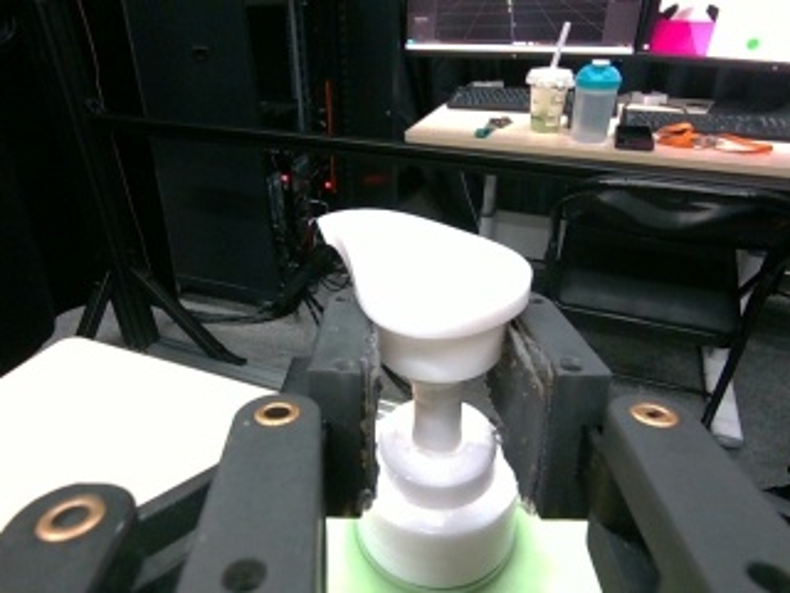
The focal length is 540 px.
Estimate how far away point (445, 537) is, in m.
0.124
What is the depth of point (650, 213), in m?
1.074
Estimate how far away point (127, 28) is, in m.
1.368
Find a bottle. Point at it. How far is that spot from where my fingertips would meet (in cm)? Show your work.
Where the fingertips would meet: pixel (431, 327), depth ~ 11.2 cm
Bottle: pixel (598, 80), depth ~ 106.0 cm
Forward = object depth - fingertip depth = 106.0 - 11.2 = 94.8 cm
Right of the fingertips ~ 40.7 cm
Down from the fingertips ~ -43.5 cm
Straight-line distance = sqrt(forward**2 + right**2 + down**2) = sqrt(94.8**2 + 40.7**2 + (-43.5)**2) = 112.0 cm
